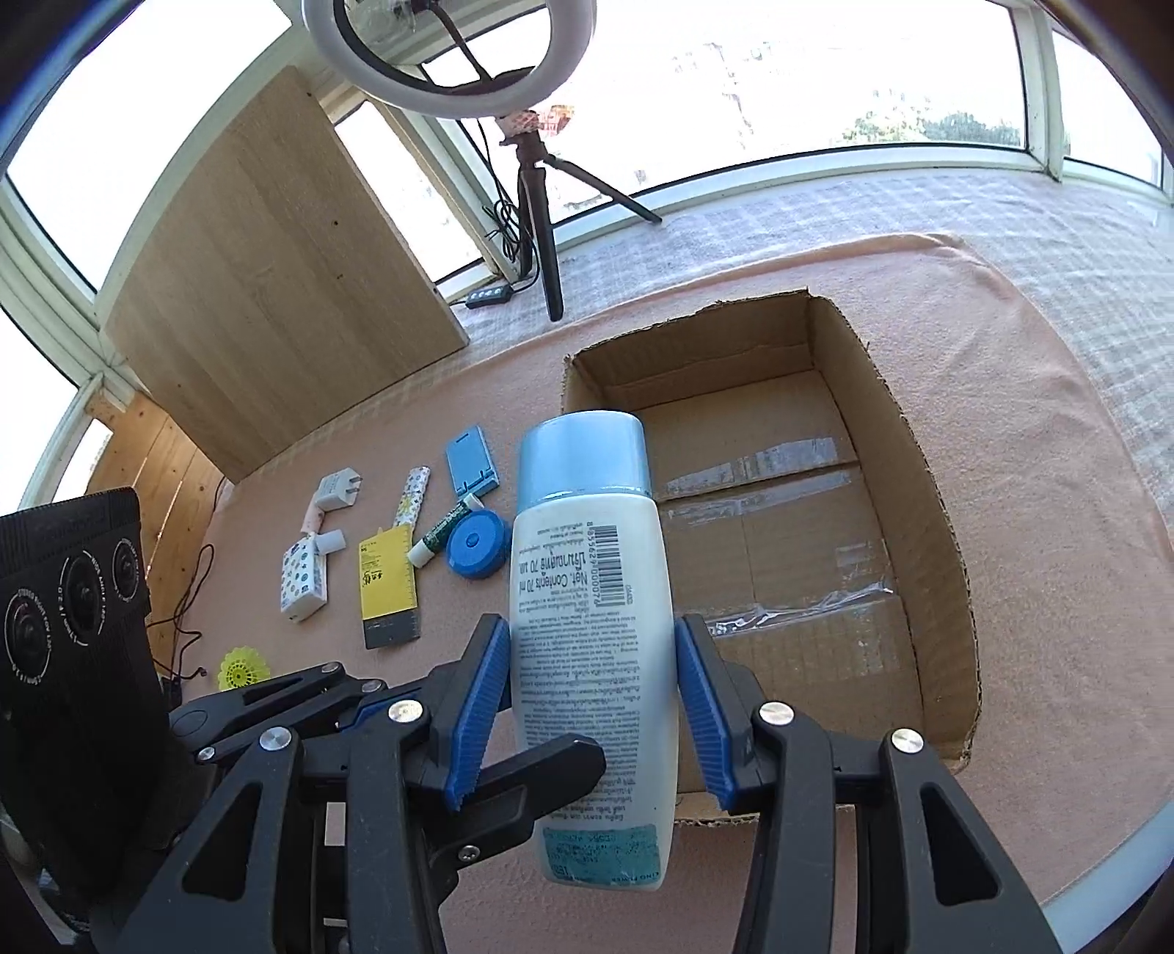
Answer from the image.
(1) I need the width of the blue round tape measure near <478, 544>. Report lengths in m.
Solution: 0.048
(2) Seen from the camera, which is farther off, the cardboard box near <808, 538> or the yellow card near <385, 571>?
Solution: yellow card
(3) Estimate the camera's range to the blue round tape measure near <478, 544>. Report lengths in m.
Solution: 0.301
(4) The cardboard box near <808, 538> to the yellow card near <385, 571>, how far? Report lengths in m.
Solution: 0.297
